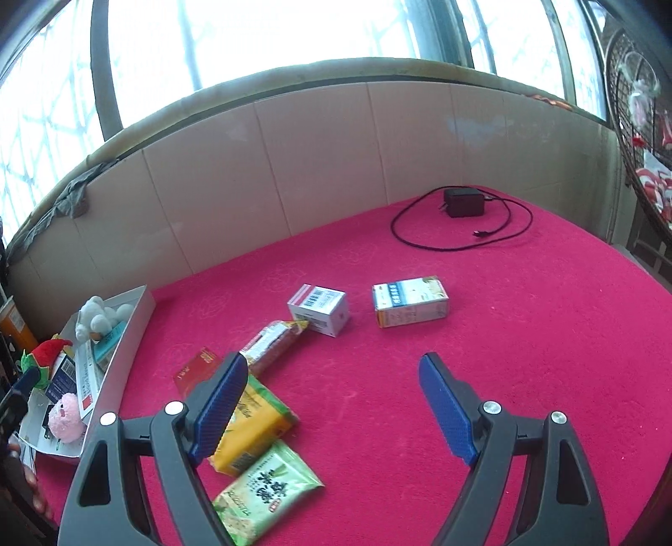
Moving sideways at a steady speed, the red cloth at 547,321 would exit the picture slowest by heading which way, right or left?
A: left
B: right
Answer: A
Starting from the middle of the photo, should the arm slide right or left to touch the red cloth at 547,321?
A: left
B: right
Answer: B
